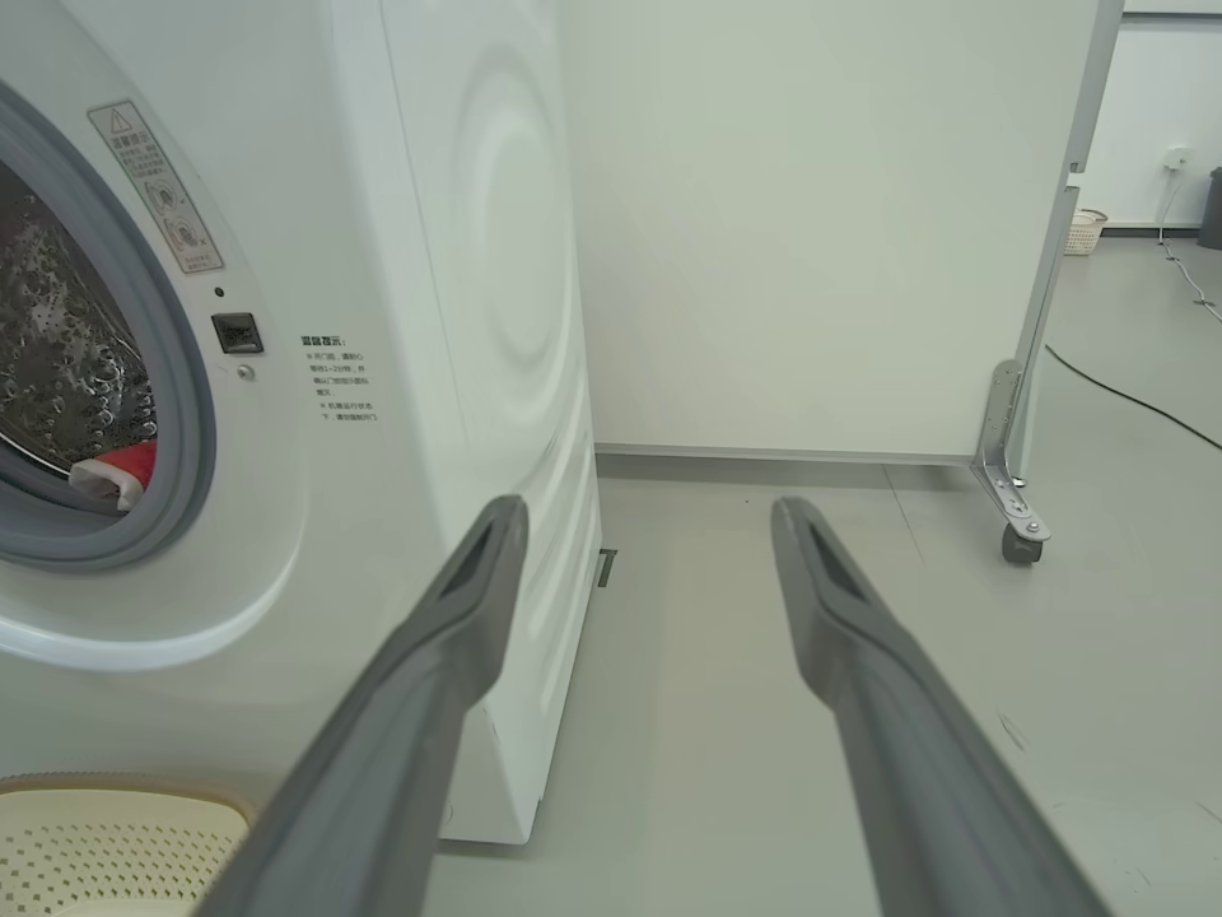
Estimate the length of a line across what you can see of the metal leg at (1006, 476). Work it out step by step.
Real span ≈ 26.3 cm
Edges: (992, 379), (1020, 562)
Span in the image = √((1020 - 992)² + (562 - 379)²) = 185 px
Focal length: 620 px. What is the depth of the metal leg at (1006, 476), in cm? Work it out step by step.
Depth = focal length · real span / span in the image = 620 · 26.3 / 185 = 88.1 cm
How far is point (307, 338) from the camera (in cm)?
30.0
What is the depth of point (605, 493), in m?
1.06
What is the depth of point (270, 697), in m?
0.45
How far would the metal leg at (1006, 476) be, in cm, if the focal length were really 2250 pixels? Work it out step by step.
Depth = focal length · real span / span in the image = 2250 · 26.3 / 185 = 319.9 cm
